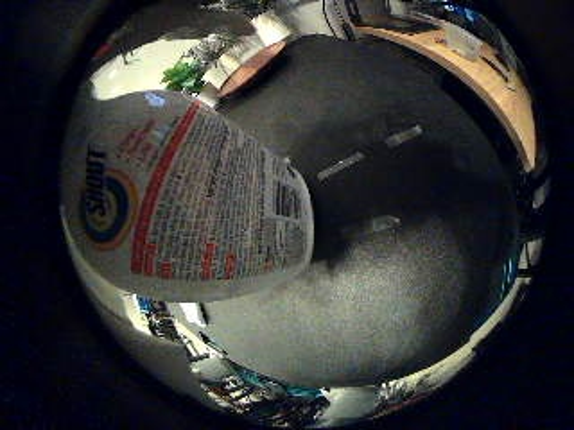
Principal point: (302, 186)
- How far is the spot at column 273, row 291 from me, looking through this camera?
- 11.6 cm
- Give me the range from the camera to the spot at column 366, row 142.
- 12.8 cm
- Distance from the spot at column 375, row 287 to the spot at column 359, row 88?
- 22.8 cm
- Need depth of the spot at column 309, row 135 from the camera.
- 16.1 cm
- Q: distance between the spot at column 366, row 142 and the spot at column 273, row 291?
- 18.5 cm
- Estimate how far the spot at column 266, row 92 lies from the spot at column 273, row 296 in the physical scene.
- 35.4 cm
- What distance is the spot at column 273, row 296 from the camera at?
- 11.3 cm
- What's the camera's distance to the spot at column 359, row 88?
- 15.5 cm
